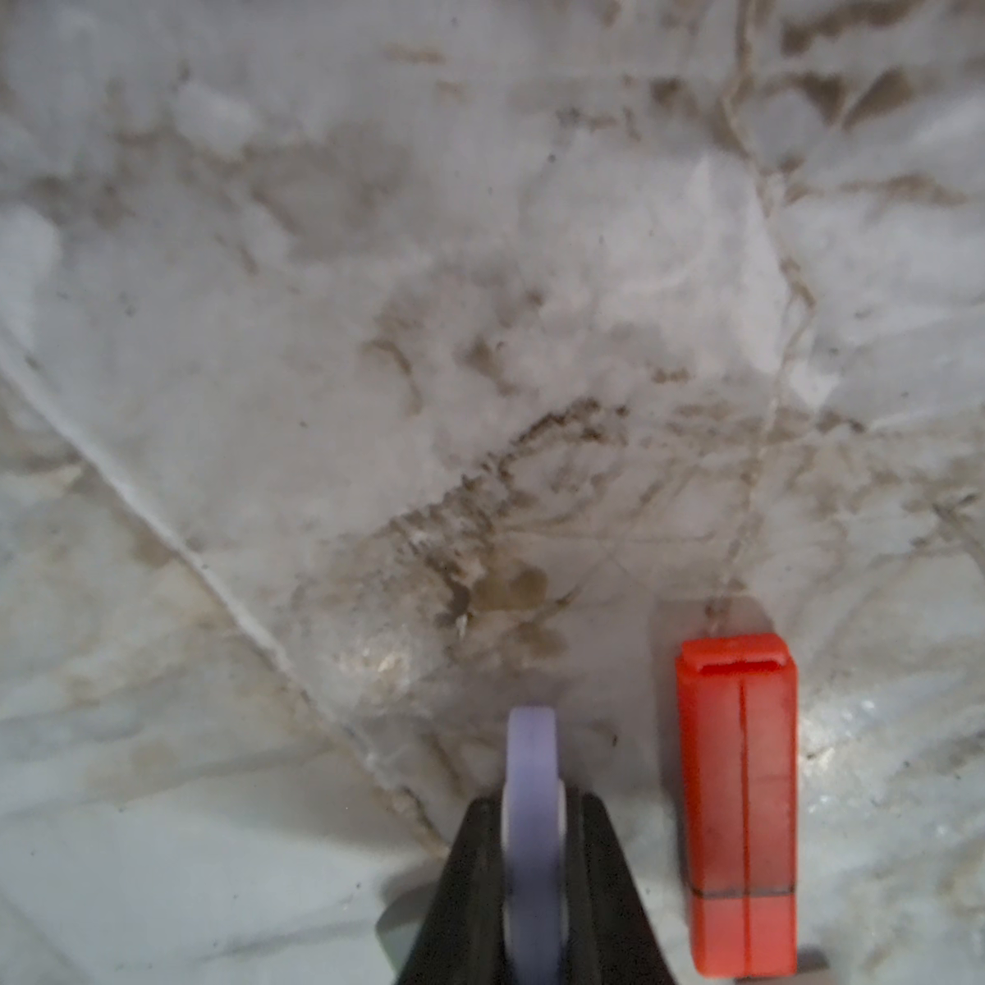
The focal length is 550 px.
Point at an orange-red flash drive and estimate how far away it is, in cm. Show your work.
Position in the image: (739, 671)
Edges: (686, 808), (796, 803)
Apparent size = √((796 − 686)² + (808 − 803)²) = 110 px
Actual size ≈ 1.7 cm
Distance = focal length × actual size ÷ apparent size = 550 × 1.7 ÷ 110 = 8.5 cm
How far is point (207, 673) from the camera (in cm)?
9.4
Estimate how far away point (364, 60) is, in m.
0.071
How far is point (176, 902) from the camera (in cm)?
10.6
